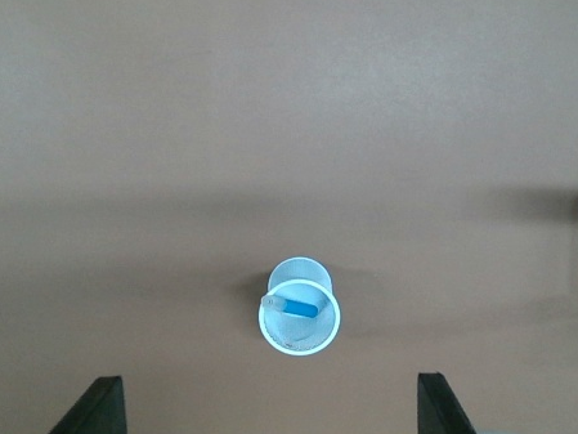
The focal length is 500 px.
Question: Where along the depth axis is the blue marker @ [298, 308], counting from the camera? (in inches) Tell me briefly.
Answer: Around 23.4 in.

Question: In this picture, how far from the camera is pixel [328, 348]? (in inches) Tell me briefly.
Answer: Looks like 26.2 in.

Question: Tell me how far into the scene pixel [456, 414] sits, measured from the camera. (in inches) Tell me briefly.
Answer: It's roughly 4.8 in from the lens.

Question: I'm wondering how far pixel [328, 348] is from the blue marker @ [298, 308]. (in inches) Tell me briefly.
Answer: Around 4.2 in, point to point.

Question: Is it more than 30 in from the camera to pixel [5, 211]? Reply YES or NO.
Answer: NO

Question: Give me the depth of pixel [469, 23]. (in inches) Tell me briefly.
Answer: It's about 23.0 in away.

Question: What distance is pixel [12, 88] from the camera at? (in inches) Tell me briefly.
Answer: Estimated at 24.3 in.

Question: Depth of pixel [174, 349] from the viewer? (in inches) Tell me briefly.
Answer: Pixel [174, 349] sits about 26.5 in away.

